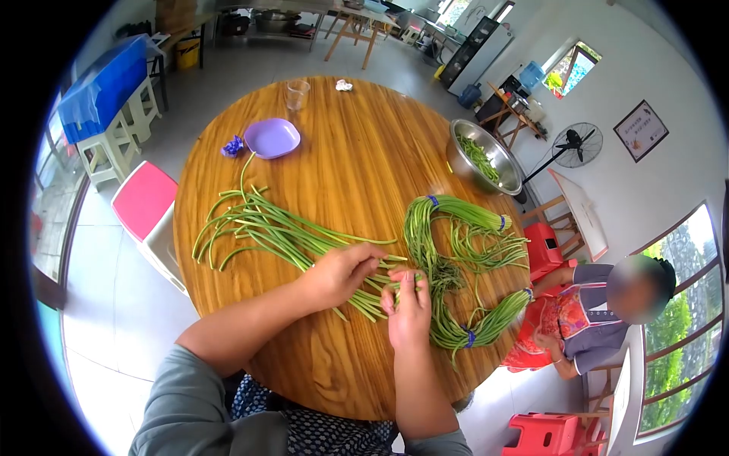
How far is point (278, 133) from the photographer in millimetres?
491

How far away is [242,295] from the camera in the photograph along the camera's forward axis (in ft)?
1.084

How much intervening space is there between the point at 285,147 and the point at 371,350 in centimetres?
46.9

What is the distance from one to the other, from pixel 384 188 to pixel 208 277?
1.446ft

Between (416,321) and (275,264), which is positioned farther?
(275,264)

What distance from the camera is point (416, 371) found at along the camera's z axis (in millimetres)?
312

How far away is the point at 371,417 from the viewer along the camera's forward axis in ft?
1.043

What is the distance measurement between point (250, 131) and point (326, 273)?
1.428 feet

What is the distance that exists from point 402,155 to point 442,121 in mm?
414

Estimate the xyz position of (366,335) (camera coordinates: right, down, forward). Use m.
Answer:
(-0.035, 0.185, 0.390)

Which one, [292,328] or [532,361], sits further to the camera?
[532,361]

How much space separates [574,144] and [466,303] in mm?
2736

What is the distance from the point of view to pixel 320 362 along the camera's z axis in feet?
1.098

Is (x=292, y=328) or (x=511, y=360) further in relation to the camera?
(x=511, y=360)

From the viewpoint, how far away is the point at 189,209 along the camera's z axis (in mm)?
339

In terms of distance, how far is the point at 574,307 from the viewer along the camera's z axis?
0.696m

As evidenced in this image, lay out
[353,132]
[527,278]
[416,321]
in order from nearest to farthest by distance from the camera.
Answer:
[416,321] < [353,132] < [527,278]

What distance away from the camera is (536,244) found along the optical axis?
129.5 cm

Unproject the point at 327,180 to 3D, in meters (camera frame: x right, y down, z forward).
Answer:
(-0.132, -0.118, 0.511)

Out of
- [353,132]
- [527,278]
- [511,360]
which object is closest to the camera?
[353,132]

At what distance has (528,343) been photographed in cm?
78.8

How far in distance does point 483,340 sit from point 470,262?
0.684ft

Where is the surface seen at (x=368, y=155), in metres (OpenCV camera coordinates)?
(-0.048, -0.207, 0.603)
